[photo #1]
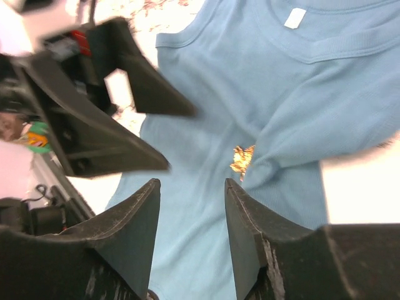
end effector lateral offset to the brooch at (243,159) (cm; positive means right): 5
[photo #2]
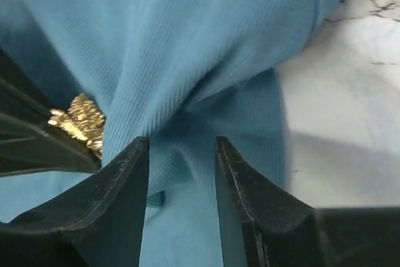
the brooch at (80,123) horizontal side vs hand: left
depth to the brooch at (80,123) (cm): 18
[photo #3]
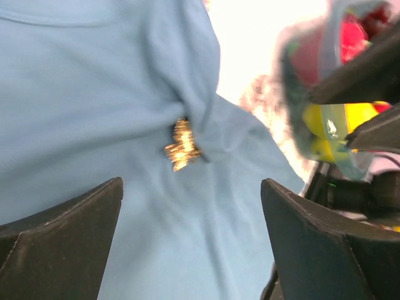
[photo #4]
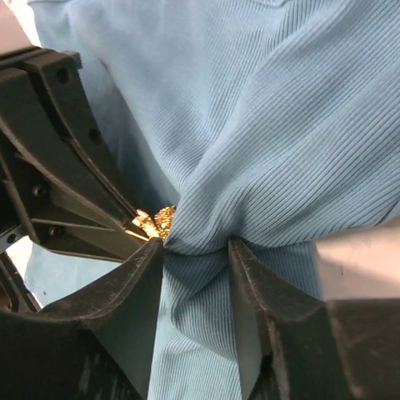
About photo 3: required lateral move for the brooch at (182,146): left
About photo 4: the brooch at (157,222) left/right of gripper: left
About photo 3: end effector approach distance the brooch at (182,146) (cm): 6
